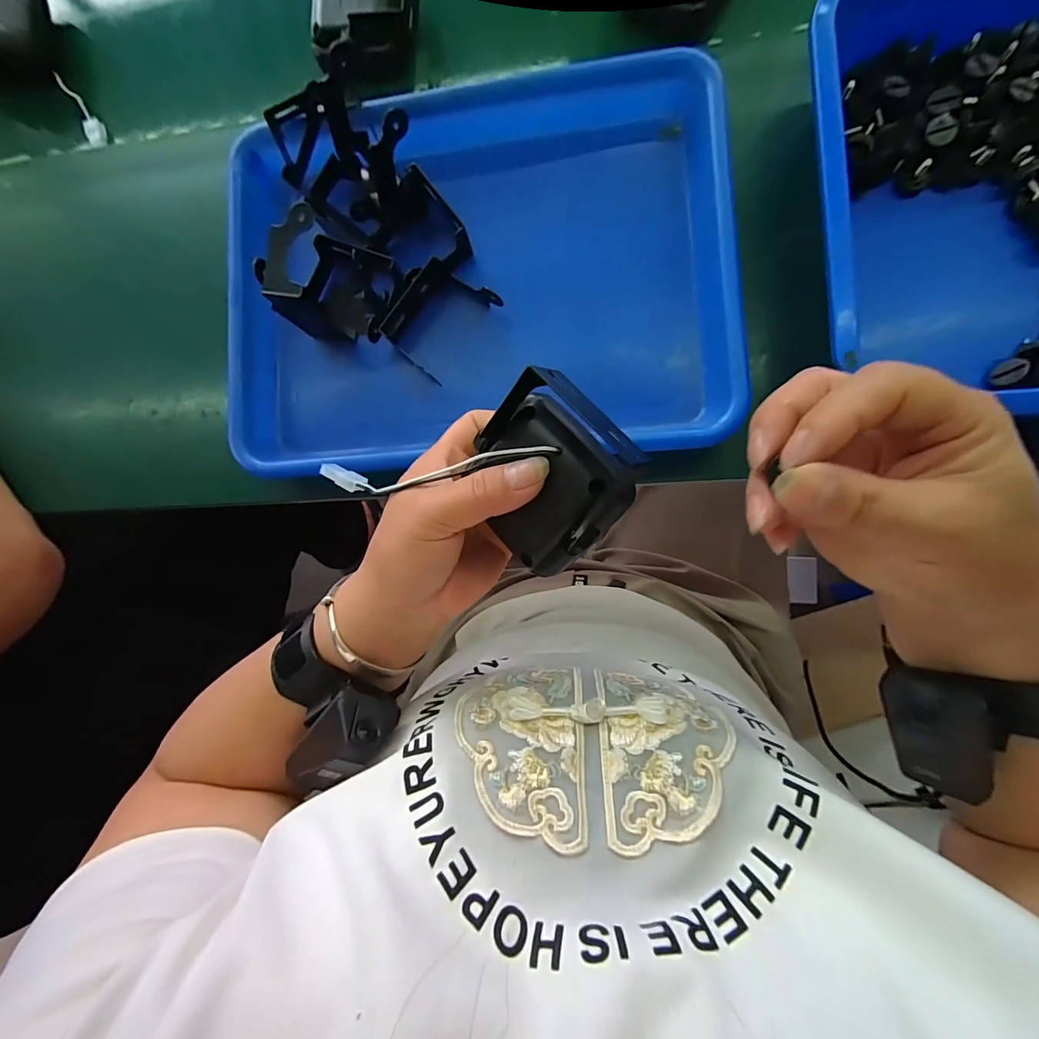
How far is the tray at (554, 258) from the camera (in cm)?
28.1
